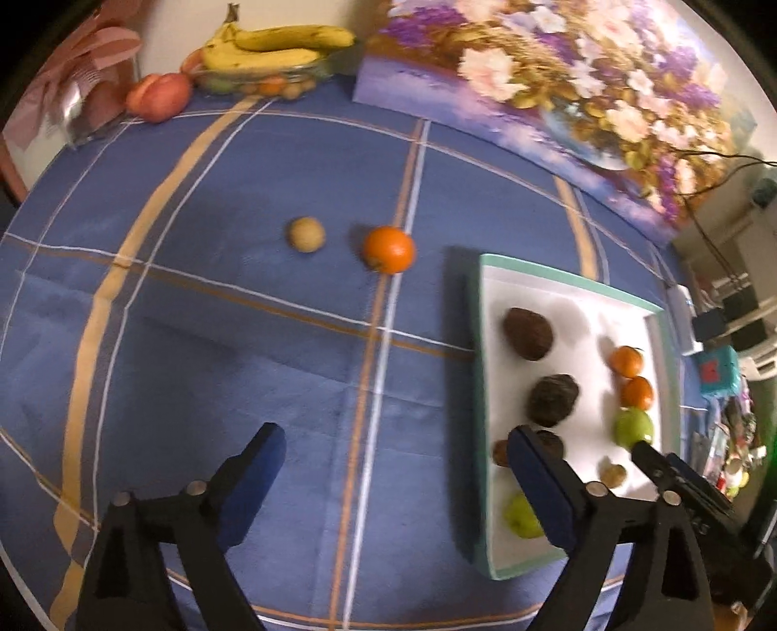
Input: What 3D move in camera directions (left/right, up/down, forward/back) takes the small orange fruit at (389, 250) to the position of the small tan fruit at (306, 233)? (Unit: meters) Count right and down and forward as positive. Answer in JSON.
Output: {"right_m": -0.058, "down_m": -0.015, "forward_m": 0.000}
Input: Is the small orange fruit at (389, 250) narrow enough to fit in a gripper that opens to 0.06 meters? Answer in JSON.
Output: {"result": true}
